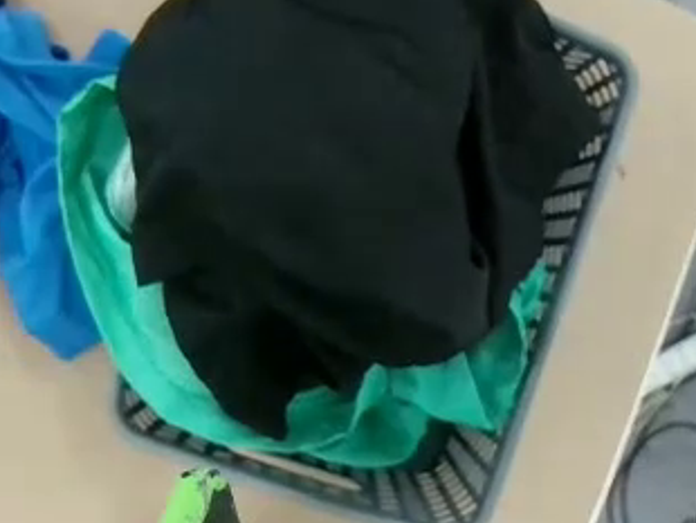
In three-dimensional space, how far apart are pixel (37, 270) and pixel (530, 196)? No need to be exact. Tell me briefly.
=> Somewhere around 30 centimetres.
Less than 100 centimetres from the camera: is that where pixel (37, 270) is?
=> Yes
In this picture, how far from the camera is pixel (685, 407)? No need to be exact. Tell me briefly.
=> Maybe 151 centimetres.
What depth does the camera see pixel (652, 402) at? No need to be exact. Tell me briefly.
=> The camera is 151 centimetres from pixel (652, 402).
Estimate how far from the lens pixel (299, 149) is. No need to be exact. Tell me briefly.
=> The camera is 33 centimetres from pixel (299, 149).
